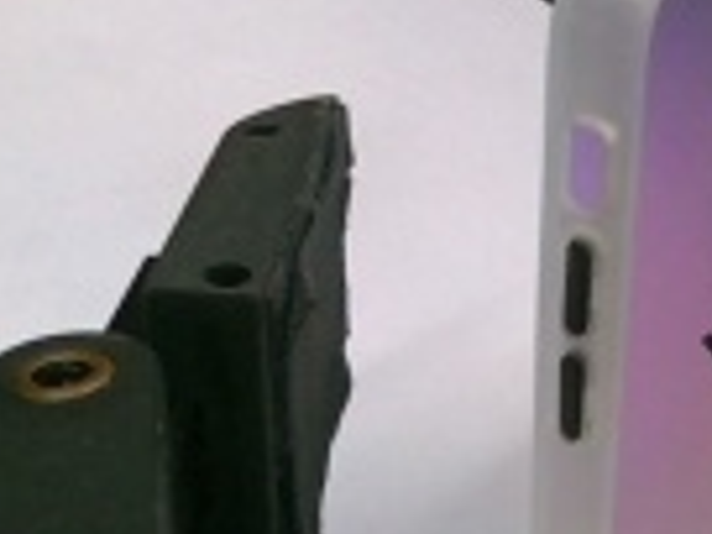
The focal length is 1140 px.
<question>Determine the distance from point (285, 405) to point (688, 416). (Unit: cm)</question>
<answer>9.1</answer>
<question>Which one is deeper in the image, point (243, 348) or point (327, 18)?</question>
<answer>point (327, 18)</answer>
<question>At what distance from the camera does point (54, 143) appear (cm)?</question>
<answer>39.7</answer>
